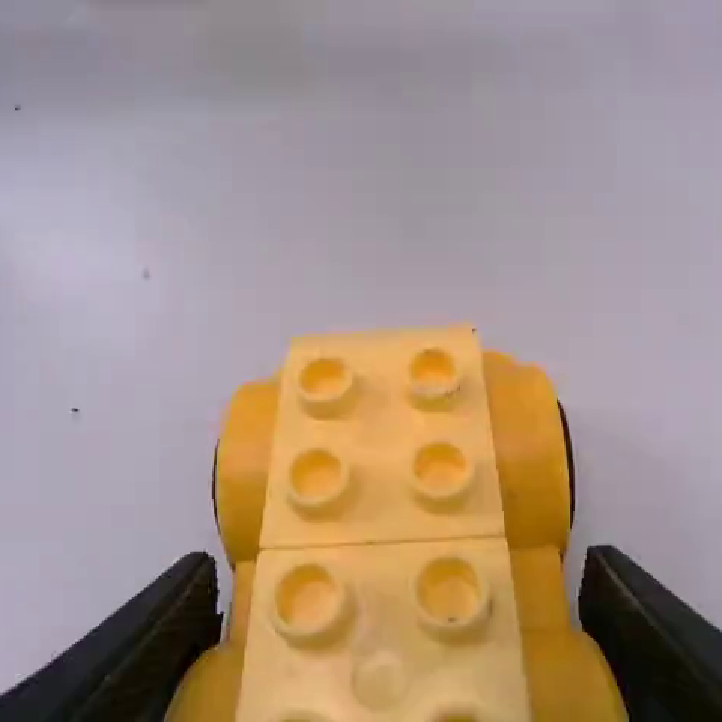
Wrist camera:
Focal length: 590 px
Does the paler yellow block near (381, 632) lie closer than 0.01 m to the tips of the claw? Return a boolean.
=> False
